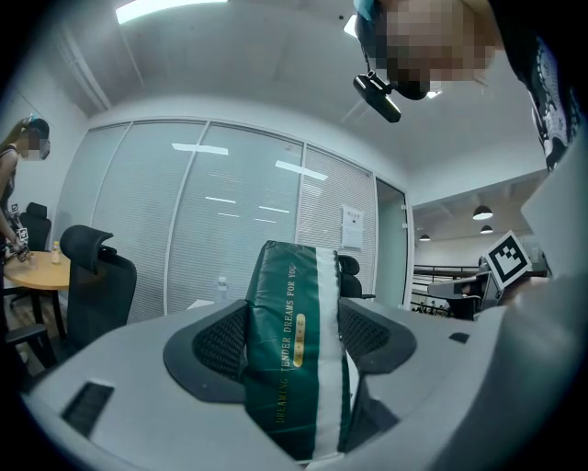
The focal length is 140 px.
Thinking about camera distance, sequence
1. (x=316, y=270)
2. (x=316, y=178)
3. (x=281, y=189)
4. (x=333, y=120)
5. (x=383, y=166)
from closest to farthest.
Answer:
(x=316, y=270), (x=281, y=189), (x=316, y=178), (x=333, y=120), (x=383, y=166)

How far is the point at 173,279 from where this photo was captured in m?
0.90

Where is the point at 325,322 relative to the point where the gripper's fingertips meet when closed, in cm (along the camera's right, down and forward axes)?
(1.4, 0.5, -2.9)

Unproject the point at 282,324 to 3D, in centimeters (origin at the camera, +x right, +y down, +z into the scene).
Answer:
(-0.6, 5.6, 7.8)

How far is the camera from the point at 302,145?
4.649ft

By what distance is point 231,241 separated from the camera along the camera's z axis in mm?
1090

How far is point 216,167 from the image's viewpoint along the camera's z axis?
1104 millimetres

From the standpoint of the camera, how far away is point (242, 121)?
4.041ft

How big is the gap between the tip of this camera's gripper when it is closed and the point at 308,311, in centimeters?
2.6

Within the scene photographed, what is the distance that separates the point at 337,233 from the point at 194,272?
139.1cm

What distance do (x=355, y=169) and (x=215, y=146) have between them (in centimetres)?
166.2

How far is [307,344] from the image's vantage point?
7.1cm

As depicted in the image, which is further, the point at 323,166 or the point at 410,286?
the point at 410,286

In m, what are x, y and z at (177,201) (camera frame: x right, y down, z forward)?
(-0.969, -0.288, 0.969)

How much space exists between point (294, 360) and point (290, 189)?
1.34 metres

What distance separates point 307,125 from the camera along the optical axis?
1.49m

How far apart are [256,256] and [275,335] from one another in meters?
1.11

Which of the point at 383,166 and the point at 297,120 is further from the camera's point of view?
the point at 383,166

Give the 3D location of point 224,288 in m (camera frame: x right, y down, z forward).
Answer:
(-0.298, 0.239, 0.559)

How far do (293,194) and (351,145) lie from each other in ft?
4.13

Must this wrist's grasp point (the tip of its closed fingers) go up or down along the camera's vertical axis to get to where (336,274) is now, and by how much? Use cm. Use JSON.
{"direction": "up", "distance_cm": 2.3}

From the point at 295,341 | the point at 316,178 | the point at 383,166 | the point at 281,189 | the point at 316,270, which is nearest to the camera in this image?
the point at 295,341

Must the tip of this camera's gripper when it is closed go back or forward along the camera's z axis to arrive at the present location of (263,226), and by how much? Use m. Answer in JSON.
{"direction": "forward", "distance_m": 1.076}

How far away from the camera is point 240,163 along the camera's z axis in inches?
46.36

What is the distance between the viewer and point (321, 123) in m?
1.56

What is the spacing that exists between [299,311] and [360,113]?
8.571 ft

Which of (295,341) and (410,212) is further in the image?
(410,212)
